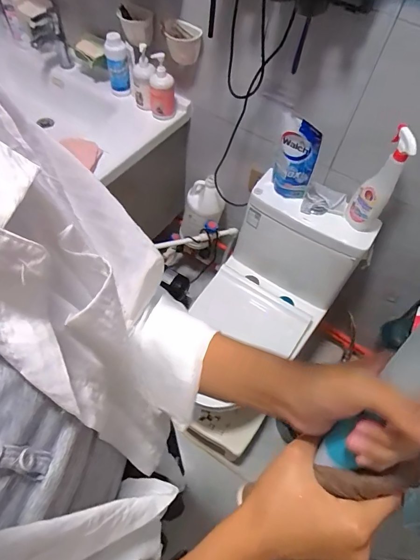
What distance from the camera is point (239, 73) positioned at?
1056mm

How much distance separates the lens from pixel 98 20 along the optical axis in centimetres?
108.7

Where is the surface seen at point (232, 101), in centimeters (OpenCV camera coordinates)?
(7.1, -55.9, 114.6)

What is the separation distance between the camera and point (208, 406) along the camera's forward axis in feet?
3.50

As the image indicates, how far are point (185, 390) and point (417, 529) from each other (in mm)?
505

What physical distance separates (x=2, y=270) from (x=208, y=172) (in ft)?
3.87

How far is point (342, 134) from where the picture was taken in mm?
1025

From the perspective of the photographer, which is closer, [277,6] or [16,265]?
[16,265]

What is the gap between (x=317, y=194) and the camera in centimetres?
111.0

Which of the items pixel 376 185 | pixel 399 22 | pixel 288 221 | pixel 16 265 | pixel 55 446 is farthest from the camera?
pixel 288 221

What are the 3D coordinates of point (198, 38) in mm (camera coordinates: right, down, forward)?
(-33, -664, 1007)

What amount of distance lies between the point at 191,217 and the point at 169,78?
0.48m

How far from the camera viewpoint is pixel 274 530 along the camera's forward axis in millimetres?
267

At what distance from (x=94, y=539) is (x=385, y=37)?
3.193 feet

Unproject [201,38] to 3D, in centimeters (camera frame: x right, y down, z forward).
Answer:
(-2.4, -67.1, 101.8)

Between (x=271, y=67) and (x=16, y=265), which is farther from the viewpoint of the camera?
(x=271, y=67)

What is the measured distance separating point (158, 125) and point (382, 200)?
762 mm

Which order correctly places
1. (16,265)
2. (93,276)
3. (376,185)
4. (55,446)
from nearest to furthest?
(16,265) → (55,446) → (93,276) → (376,185)

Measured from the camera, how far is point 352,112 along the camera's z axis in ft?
3.17

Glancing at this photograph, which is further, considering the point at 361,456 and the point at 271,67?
the point at 271,67

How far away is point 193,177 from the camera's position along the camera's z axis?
134.8 cm

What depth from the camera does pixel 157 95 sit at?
1125 millimetres

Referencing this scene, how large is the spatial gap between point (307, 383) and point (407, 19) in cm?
80.7
